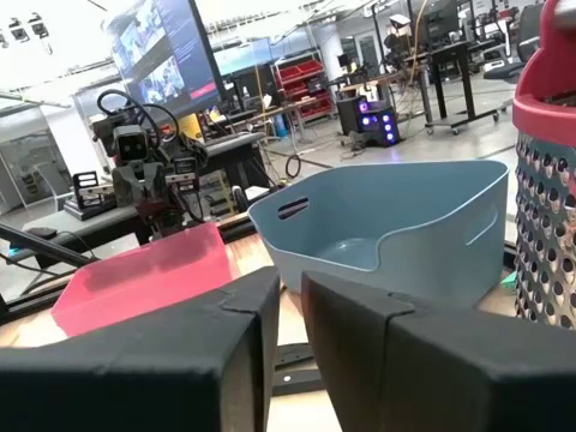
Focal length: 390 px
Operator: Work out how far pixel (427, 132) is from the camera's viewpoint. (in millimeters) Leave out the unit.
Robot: 5300
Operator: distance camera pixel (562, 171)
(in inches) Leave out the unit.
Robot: 7.9
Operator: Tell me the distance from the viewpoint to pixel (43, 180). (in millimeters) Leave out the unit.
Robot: 4612
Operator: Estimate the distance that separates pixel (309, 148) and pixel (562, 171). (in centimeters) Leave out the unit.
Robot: 536.5
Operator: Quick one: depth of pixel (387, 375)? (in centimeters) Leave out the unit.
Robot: 6.5
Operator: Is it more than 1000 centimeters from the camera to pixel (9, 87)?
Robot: No.
